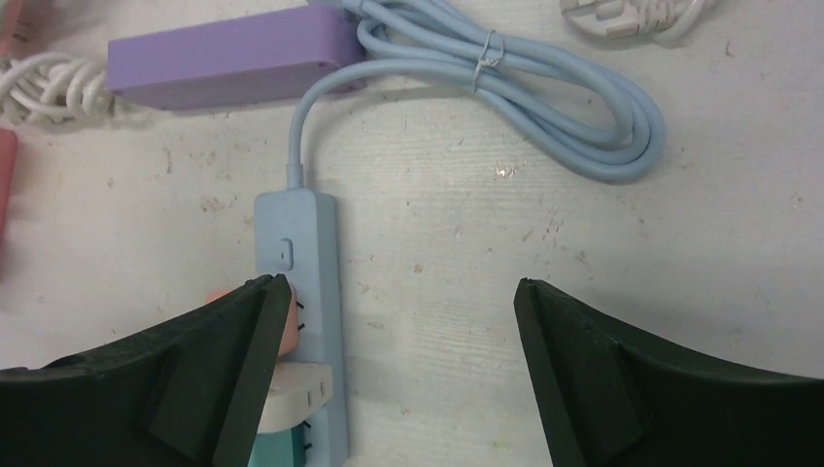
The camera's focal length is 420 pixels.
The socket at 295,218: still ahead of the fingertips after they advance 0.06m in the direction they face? Yep.
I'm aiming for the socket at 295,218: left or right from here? left
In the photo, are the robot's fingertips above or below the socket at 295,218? Below.
